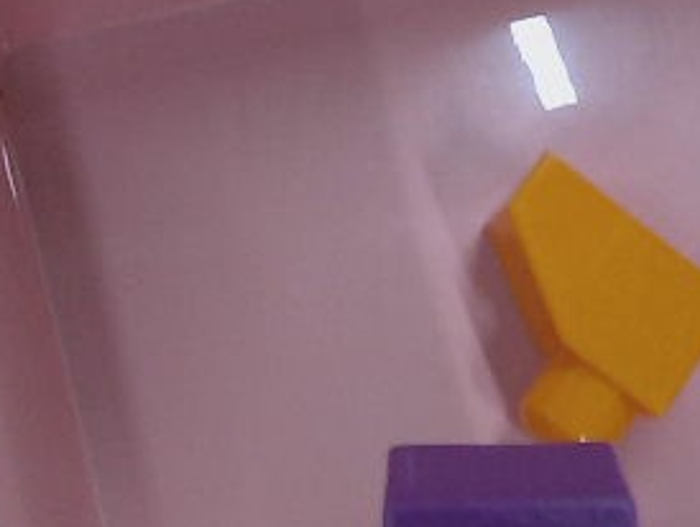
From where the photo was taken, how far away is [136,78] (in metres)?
0.329

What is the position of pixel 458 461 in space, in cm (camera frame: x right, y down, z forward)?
(1.3, 2.4, 14.7)

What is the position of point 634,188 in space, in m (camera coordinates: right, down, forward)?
(0.083, -0.022, 0.340)

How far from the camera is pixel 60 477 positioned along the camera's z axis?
11.03 inches

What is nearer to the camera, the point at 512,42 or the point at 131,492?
the point at 131,492

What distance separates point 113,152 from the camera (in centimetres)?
32.6

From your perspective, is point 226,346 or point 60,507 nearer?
point 60,507

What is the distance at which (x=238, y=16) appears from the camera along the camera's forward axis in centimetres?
33.5

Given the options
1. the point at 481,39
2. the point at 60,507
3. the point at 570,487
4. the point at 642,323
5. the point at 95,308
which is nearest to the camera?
the point at 570,487

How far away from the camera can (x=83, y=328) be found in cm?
31.9

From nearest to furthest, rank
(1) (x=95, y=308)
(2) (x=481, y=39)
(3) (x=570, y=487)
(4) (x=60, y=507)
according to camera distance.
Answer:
(3) (x=570, y=487) → (4) (x=60, y=507) → (1) (x=95, y=308) → (2) (x=481, y=39)

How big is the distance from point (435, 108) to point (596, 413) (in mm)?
98

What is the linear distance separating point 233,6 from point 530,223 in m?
0.106

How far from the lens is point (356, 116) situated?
334 mm

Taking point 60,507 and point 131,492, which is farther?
point 131,492

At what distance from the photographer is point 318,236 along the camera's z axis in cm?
32.9

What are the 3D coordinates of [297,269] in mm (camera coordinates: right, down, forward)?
(-14, 2, 327)

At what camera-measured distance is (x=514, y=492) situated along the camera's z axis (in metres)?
0.136

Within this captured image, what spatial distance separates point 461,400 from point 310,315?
47 millimetres

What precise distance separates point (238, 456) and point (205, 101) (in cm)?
9.7

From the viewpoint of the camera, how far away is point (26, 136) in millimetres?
324

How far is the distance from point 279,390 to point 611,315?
3.55 inches

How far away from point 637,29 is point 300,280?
12.6 cm
